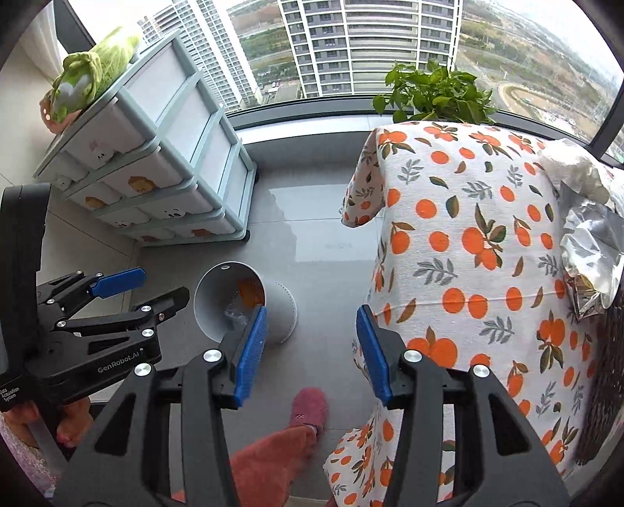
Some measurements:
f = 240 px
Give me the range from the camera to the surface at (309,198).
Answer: 98.1 cm
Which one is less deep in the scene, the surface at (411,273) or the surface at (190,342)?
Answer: The surface at (411,273)
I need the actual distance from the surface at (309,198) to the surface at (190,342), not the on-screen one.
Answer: 77.8 cm
